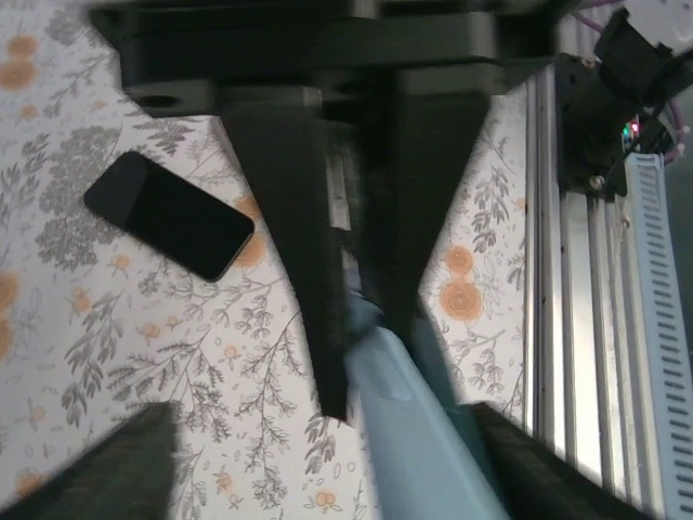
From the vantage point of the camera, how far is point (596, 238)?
1.612 feet

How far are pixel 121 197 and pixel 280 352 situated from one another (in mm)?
200

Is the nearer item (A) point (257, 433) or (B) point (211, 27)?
(B) point (211, 27)

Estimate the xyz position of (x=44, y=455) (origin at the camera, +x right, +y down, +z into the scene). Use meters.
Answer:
(-0.219, 0.142, 0.321)

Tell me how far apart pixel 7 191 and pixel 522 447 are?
18.70 inches

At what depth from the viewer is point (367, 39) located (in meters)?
0.086

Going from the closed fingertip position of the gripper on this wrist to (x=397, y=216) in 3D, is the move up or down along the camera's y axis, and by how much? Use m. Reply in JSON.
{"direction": "up", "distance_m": 0.043}

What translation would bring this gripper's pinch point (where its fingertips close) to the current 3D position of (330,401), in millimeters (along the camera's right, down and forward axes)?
(2, -1, 16)

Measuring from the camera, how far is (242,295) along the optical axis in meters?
0.400

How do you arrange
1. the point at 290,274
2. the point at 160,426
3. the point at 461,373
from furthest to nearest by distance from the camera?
the point at 461,373 → the point at 290,274 → the point at 160,426

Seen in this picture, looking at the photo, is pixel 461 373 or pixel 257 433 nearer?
pixel 257 433

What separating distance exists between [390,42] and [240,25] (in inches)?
1.09

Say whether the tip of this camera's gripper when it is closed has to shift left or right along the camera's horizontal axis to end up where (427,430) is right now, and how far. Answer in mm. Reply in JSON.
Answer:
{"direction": "right", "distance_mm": 19}

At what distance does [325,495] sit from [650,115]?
50.6 cm

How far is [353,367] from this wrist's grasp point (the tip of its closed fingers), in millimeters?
15

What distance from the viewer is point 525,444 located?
73mm

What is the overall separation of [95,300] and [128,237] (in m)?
0.062

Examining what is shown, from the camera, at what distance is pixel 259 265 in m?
0.413

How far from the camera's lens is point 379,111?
4.15 inches

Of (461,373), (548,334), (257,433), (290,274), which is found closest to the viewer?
(290,274)

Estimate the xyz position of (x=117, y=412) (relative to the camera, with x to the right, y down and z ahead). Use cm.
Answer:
(-17.5, 11.6, 34.2)

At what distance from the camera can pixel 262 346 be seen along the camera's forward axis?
1.262ft

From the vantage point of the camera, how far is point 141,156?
0.428 meters

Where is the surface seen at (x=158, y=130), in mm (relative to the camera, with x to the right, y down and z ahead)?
(-189, -129, 454)

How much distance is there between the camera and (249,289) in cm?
40.3

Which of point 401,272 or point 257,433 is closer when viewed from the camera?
point 401,272

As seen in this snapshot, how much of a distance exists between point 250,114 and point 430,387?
6.2 cm
